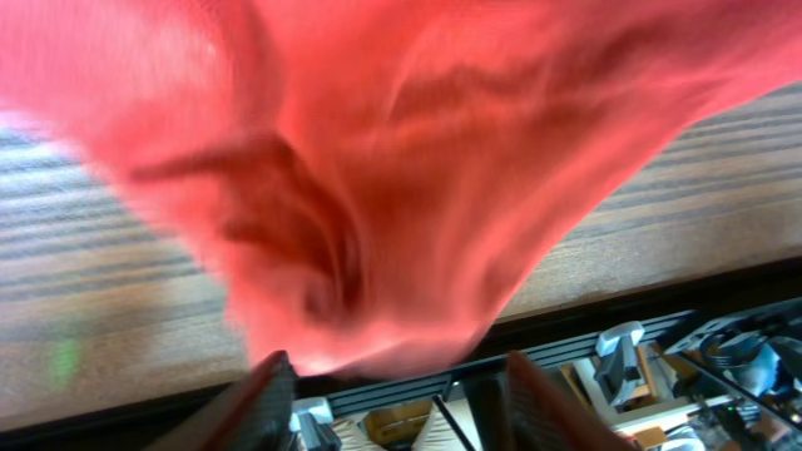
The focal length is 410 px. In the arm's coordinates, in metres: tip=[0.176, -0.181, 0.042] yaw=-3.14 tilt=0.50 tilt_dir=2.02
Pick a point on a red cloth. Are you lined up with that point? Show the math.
Red cloth: at (371, 145)
Going straight down, the gripper lands at: (359, 195)
Error right in the picture ≈ 0.005 m
Error up in the picture ≈ 0.019 m
Picture right, in the arm's axes = (cos(yaw), sin(yaw)) = (cos(-3.14), sin(-3.14)) = (-1.000, -0.002)
Picture up, in the arm's axes = (-sin(yaw), cos(yaw)) = (0.002, -1.000)
Move = error right × picture right + error up × picture up = 0.005 × (-1.000, -0.002) + 0.019 × (0.002, -1.000) = (-0.005, -0.019) m
New position = tip + move = (0.176, -0.181) + (-0.005, -0.019) = (0.171, -0.200) m
Length of the move = √((-0.005)² + (-0.019)²) = 0.01965 m
Lined up (within 0.02 m)? 0.01965 < 0.02, so yes
